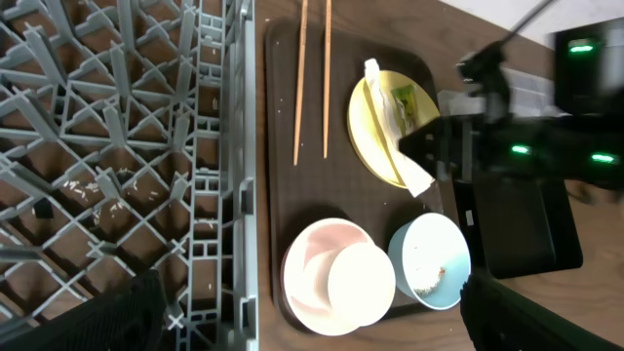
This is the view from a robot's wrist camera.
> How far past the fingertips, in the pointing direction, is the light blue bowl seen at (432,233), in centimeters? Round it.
Estimated 29 centimeters.
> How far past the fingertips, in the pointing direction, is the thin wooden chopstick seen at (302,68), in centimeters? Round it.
Estimated 38 centimeters.
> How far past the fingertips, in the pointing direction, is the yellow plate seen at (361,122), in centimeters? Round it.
Estimated 38 centimeters.
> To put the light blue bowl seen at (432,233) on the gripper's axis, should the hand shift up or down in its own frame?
The gripper should go down.
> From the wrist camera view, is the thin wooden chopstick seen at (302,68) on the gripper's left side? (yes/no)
Yes.
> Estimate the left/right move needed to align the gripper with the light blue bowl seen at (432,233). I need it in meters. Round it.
Around 0.17 meters right.
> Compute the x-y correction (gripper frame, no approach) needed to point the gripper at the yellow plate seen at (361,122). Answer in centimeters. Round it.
You'd move 7 centimeters right and 6 centimeters down.
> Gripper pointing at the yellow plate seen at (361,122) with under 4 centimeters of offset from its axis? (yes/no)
No.
